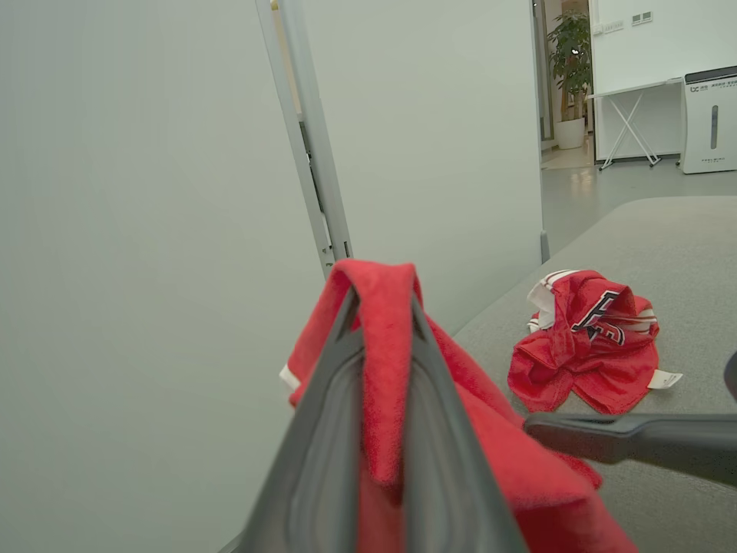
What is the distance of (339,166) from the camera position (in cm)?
70.9

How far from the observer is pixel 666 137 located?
285.2 cm

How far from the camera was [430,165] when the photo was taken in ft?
2.878

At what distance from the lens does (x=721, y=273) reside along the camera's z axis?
564 mm

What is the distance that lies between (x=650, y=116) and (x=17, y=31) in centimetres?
375.0

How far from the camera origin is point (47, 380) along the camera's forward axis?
440 millimetres

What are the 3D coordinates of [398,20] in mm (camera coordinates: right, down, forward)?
(61, -525, 747)

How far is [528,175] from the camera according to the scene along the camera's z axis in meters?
1.214

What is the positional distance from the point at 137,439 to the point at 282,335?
0.256 metres

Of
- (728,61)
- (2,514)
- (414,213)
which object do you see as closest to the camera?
(2,514)

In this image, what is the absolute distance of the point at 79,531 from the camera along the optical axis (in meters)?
0.476

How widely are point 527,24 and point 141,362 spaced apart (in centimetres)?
132.2

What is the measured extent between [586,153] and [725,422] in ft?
15.760

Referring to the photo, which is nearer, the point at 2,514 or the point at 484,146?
the point at 2,514

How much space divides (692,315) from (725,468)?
505mm

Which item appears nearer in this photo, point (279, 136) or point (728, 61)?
point (279, 136)

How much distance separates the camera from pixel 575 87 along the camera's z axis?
4007 mm

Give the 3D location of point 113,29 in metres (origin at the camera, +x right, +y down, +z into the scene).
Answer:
(-0.313, -0.303, 0.438)

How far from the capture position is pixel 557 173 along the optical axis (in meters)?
3.519

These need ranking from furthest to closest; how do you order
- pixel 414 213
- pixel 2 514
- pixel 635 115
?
pixel 635 115
pixel 414 213
pixel 2 514

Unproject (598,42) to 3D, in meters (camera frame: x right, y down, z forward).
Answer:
(1.846, -1.876, 2.886)

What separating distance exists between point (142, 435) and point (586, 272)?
0.622 meters
